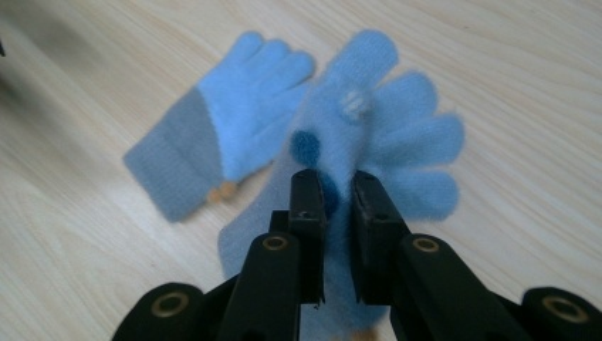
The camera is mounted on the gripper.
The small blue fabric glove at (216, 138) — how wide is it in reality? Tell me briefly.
Looks like 69 millimetres.
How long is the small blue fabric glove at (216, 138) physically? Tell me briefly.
134 millimetres end to end.
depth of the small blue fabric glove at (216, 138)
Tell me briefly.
Depth: 192 millimetres.
